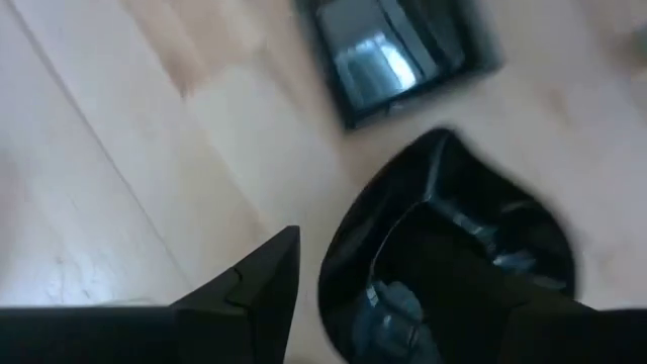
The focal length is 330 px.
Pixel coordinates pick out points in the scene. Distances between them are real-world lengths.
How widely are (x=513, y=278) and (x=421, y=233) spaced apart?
4.0cm

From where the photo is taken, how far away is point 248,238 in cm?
14.4

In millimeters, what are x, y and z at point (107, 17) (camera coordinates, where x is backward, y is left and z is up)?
(-145, 97, 75)

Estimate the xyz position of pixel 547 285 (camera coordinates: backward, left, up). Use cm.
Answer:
(-10.9, -7.5, -3.3)

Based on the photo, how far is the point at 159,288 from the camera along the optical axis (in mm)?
149

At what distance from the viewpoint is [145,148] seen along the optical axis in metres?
0.147

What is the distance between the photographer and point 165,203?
0.482ft

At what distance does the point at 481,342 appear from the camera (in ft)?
0.215

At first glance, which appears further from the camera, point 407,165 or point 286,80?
point 286,80

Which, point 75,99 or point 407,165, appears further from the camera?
point 75,99

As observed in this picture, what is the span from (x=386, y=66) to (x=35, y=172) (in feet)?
0.550

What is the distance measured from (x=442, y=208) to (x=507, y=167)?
1.54 inches

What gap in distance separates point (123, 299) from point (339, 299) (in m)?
0.105

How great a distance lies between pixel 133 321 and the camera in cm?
3.5

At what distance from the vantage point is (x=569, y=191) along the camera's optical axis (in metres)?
0.128

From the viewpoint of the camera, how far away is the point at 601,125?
0.126 metres

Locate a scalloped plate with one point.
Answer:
(445, 243)

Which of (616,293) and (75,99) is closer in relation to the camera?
(616,293)
